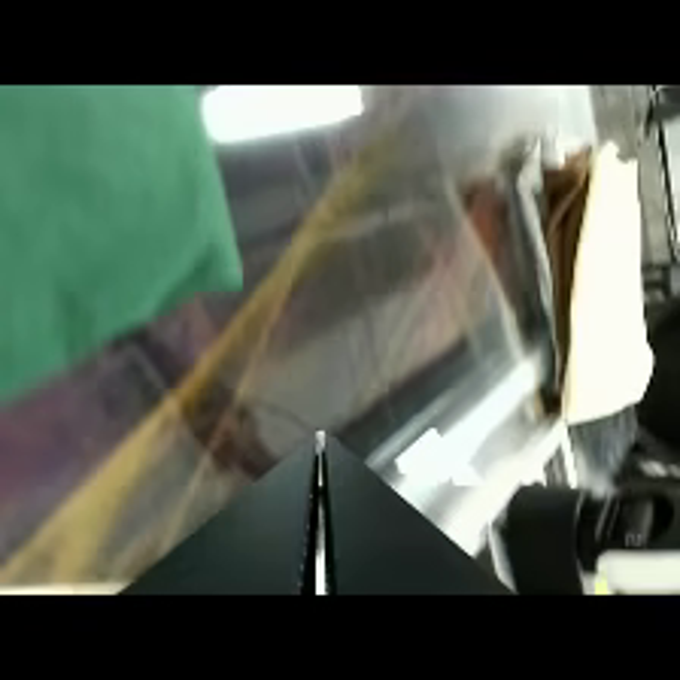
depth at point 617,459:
1095mm
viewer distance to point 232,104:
469mm
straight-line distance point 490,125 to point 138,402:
541mm
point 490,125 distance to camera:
778mm
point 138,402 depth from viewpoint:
405mm
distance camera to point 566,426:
891mm
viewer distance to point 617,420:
1100mm
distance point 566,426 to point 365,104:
496mm
